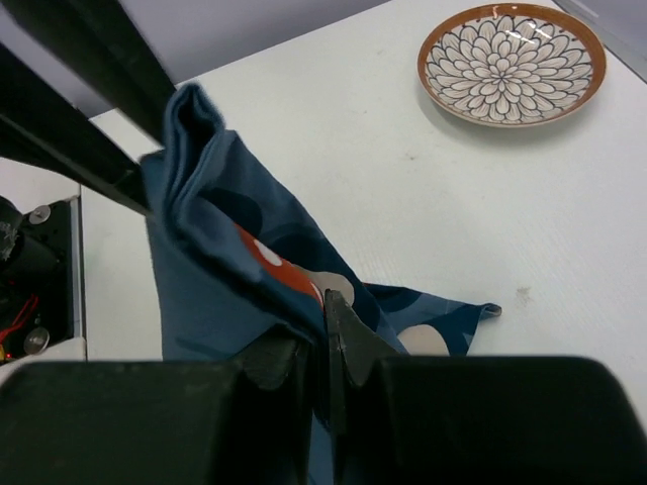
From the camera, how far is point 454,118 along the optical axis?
0.481 metres

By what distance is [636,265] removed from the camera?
365 millimetres

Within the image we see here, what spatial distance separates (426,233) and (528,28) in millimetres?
316

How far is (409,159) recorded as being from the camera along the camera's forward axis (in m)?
0.463

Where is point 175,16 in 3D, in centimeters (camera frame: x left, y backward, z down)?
(20.6, -56.2, -32.0)

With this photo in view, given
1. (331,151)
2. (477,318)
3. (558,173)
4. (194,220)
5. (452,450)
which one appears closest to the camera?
(452,450)

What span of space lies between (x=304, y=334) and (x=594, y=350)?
1.127 ft

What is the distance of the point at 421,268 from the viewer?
15.73 inches

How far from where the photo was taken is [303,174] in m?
0.479

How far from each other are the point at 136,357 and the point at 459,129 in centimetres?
43.9

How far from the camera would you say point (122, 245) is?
48.1 centimetres

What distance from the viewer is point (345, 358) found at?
81mm

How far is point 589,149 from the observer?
1.406 ft

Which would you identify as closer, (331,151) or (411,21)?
(331,151)

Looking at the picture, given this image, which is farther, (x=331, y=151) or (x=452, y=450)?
(x=331, y=151)

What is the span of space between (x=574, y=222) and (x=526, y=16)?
0.288 metres

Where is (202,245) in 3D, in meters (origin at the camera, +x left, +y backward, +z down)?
(0.027, -0.092, 0.001)
